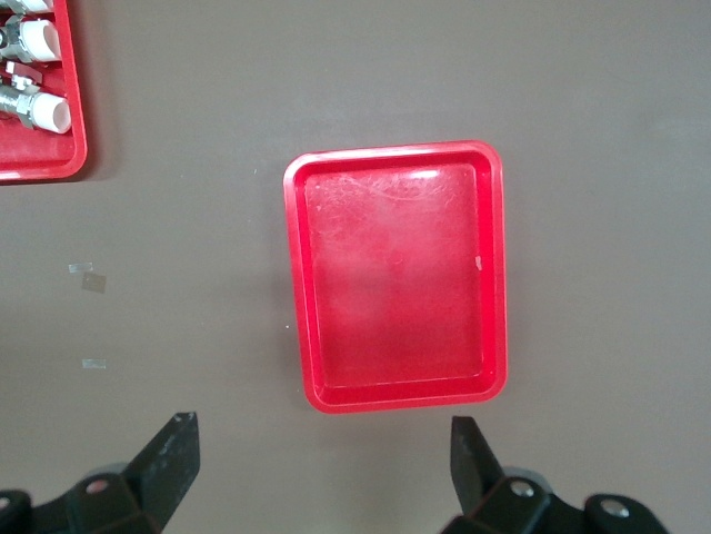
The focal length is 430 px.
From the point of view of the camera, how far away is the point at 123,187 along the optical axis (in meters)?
0.539

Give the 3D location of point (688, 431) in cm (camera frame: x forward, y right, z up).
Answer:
(60.4, 46.8, -23.0)

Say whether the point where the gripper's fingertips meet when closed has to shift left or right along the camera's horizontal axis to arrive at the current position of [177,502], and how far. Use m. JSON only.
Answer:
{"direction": "left", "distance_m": 0.046}

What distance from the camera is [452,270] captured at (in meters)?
0.562

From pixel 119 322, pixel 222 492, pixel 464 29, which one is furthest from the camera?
pixel 222 492

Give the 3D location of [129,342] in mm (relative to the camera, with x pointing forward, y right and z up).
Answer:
(571, -306, -98)

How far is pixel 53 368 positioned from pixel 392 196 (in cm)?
50.9

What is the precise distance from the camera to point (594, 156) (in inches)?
21.35

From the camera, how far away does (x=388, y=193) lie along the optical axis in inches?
21.42

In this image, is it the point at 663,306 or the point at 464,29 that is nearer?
the point at 464,29

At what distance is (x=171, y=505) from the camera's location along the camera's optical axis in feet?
0.420

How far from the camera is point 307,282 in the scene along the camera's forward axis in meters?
0.539

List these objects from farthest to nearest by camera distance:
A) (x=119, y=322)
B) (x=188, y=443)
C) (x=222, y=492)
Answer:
(x=222, y=492)
(x=119, y=322)
(x=188, y=443)

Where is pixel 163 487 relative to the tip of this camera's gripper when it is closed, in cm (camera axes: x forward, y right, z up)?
(-4.2, -4.5, -0.3)

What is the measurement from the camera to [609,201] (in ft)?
1.810

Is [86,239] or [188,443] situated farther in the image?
[86,239]

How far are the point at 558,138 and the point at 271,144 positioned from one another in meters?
0.360

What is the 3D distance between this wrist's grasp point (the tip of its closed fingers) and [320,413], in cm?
45.2

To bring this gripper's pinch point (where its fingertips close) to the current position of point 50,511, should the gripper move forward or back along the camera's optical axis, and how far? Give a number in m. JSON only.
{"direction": "back", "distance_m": 0.060}

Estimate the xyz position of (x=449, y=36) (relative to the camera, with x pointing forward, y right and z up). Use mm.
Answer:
(517, 110, 281)

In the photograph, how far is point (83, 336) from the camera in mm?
568

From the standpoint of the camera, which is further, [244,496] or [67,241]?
[244,496]

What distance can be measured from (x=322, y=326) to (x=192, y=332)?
6.82 inches

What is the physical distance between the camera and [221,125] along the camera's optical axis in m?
0.529

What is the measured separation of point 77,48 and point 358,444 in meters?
0.618

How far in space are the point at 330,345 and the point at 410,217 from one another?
199mm

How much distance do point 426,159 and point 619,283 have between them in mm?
309
